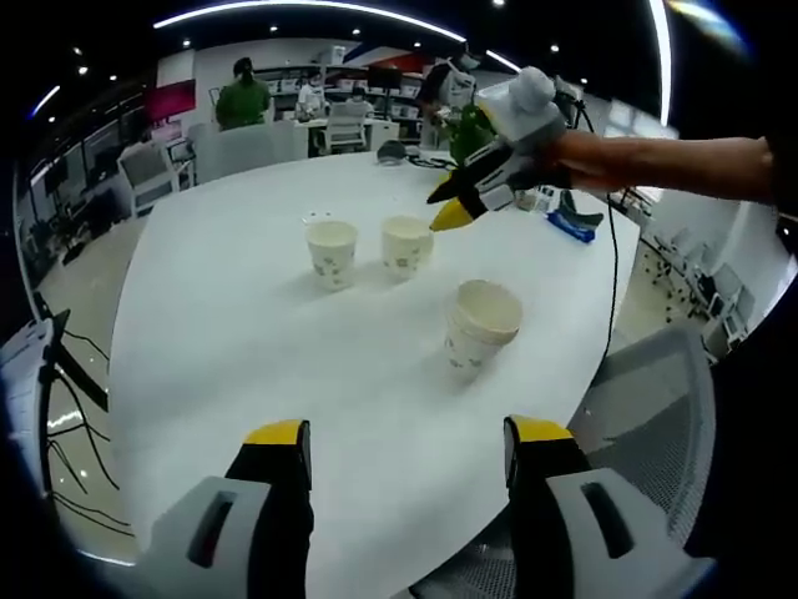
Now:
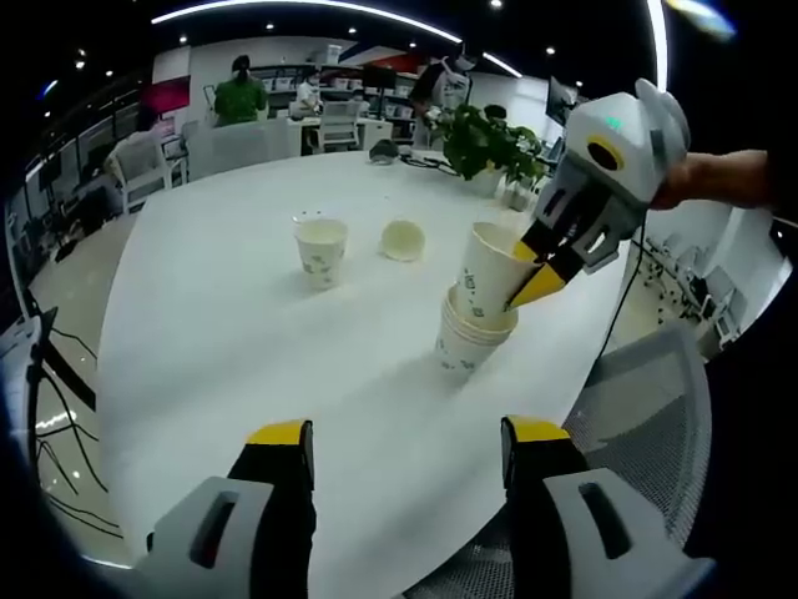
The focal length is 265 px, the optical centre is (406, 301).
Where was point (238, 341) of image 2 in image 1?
[250, 342]
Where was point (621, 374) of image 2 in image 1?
[627, 374]
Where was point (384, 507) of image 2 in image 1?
[392, 503]
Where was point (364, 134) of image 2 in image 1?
[371, 134]
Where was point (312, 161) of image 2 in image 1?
[319, 163]
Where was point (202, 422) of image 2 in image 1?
[214, 421]
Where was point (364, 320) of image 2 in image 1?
[374, 320]
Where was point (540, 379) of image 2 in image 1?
[546, 379]
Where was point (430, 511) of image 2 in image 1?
[437, 507]
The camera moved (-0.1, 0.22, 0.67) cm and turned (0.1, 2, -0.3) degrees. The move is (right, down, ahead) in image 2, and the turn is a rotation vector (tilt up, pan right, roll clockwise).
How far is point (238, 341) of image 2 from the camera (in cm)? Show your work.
In image 1: (250, 342)
Lens distortion: too large to triangulate
Estimated depth ≈ 28.5 cm
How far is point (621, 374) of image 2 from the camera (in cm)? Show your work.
In image 1: (627, 374)
Lens distortion: too large to triangulate
Estimated depth ≈ 30.1 cm
